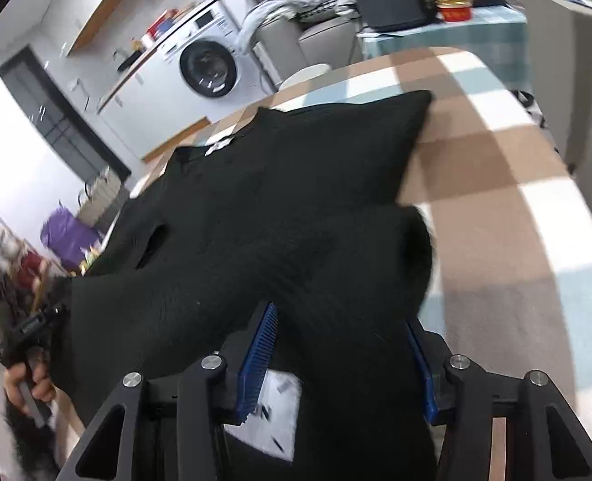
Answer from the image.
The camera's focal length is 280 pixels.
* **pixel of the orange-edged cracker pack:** orange-edged cracker pack not found
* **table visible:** yes
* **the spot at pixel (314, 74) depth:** 1.328 m
